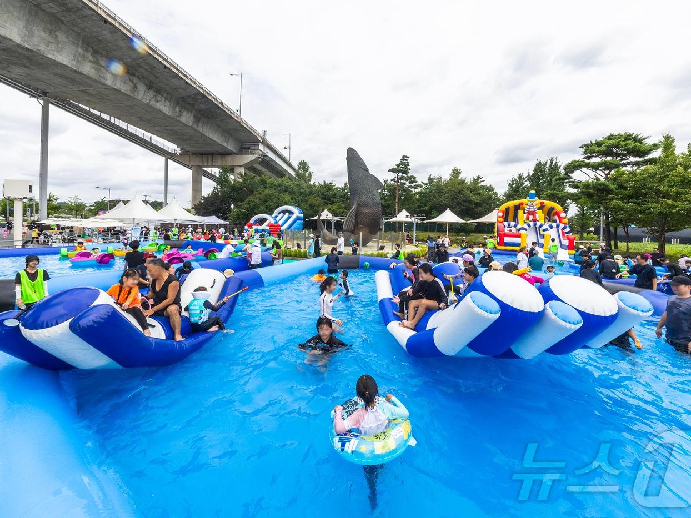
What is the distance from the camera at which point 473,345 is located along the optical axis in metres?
3.33

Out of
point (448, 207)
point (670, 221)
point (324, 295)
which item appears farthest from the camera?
point (448, 207)

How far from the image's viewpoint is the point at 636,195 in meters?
18.6

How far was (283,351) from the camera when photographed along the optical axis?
5227mm

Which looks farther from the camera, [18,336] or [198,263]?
[198,263]

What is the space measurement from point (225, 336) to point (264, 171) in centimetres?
5395

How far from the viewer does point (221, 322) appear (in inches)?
223

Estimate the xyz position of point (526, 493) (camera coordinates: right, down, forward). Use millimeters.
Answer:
(1439, 1861, 2637)

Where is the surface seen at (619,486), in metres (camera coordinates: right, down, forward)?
(2.22, 1.85, 2.70)

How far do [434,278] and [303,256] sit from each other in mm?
12141

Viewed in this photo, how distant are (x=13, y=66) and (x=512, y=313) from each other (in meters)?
31.2

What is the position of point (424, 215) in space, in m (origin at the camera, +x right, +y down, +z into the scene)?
(9.59, -5.27, 40.50)

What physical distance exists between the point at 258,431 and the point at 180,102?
33.8 meters

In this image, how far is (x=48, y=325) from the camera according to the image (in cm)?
310

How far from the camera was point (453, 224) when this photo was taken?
3867cm

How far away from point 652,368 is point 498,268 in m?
2.67

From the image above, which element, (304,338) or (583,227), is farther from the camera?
(583,227)

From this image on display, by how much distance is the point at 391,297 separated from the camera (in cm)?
670

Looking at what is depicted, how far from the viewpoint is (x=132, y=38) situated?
2060 centimetres

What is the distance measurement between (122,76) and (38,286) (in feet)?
84.4

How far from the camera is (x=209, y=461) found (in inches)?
115

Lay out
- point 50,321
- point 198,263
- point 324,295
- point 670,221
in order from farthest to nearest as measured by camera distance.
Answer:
point 670,221, point 198,263, point 324,295, point 50,321
